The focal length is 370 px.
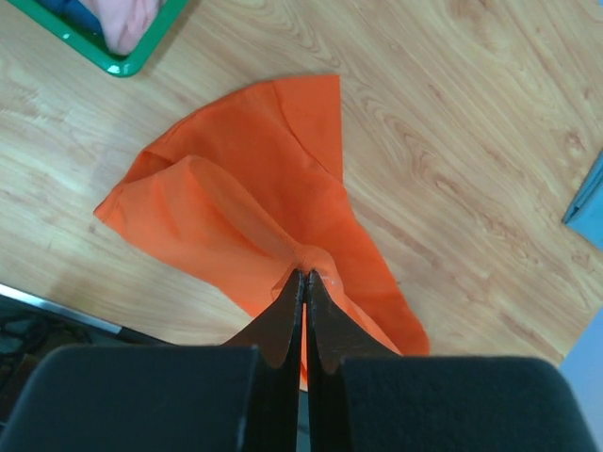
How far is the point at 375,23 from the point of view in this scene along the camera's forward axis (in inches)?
16.45

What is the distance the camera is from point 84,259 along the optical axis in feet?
1.248

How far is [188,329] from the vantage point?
0.445 metres

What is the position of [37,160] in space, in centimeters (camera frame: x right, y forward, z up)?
(-25.5, 34.1, 6.4)

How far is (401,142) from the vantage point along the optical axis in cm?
47.5

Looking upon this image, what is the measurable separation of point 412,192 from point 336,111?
15.9cm

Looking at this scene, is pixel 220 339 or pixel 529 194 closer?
pixel 220 339

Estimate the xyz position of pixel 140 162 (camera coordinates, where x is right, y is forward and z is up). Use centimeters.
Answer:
(-16.7, 36.5, 6.6)

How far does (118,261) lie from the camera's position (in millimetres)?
393

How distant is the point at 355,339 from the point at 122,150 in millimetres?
359

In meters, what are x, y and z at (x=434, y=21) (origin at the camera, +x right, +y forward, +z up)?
(0.154, 0.443, 0.253)

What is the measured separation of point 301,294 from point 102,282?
356 mm

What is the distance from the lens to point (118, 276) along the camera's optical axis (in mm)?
398

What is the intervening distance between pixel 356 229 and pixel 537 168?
12.95 inches

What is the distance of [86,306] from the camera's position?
0.395 meters

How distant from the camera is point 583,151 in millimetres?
603

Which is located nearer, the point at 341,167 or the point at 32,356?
the point at 32,356

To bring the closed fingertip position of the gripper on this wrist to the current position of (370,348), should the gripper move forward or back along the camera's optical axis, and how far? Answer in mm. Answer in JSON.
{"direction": "back", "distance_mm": 73}

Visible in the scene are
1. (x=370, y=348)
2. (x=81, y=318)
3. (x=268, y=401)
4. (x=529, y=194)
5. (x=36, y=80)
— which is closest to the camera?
(x=268, y=401)

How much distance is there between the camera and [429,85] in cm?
46.4

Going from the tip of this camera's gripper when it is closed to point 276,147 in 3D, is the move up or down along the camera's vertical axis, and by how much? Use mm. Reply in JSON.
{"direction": "up", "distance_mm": 113}

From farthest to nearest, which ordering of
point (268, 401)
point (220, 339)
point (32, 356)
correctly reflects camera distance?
point (220, 339)
point (32, 356)
point (268, 401)

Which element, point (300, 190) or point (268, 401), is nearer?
point (268, 401)

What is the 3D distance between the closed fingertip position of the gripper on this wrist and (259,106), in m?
0.291

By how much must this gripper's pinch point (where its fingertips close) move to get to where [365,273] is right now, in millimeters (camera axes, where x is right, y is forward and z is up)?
(79, 353, -41)

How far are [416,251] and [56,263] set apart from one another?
1.471 ft

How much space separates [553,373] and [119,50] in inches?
14.33
